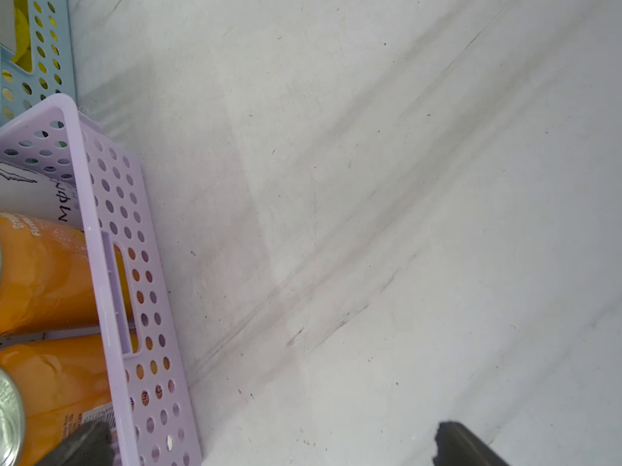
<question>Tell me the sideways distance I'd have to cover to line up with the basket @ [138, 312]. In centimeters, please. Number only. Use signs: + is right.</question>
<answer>-9.0</answer>
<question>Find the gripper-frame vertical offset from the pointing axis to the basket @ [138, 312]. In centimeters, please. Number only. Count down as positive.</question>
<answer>4.4</answer>
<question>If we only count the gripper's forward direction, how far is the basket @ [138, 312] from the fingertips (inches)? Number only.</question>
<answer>4.6</answer>
